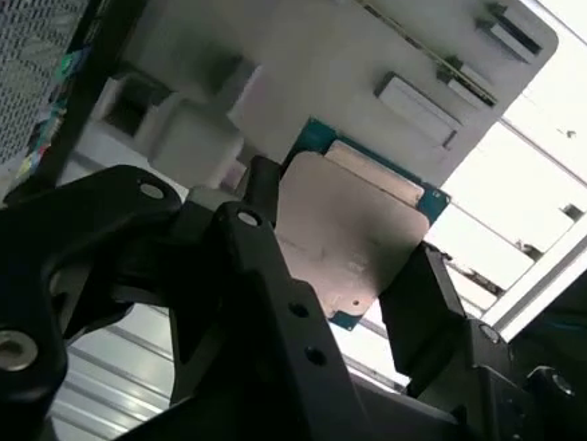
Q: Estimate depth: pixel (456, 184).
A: 362 mm
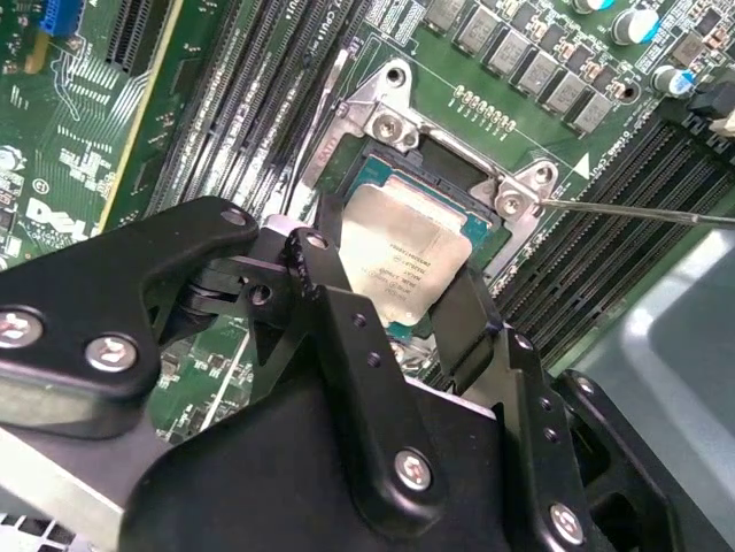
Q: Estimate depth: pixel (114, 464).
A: 58 mm
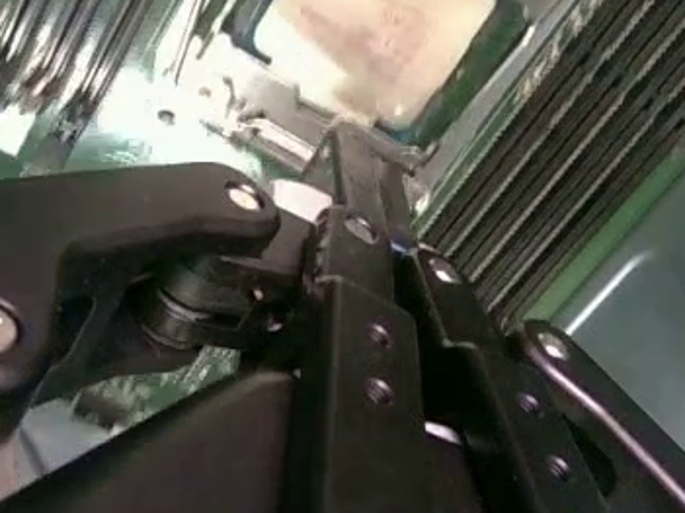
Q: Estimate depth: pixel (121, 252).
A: 91 mm
